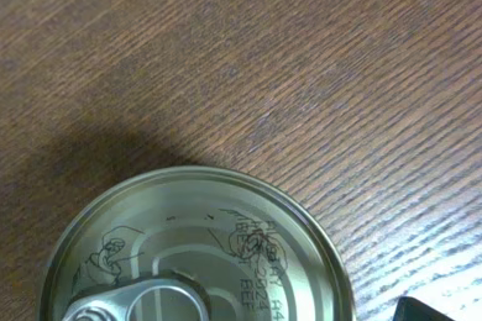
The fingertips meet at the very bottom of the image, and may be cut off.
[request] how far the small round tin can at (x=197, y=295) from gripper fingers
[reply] 0.006 m.
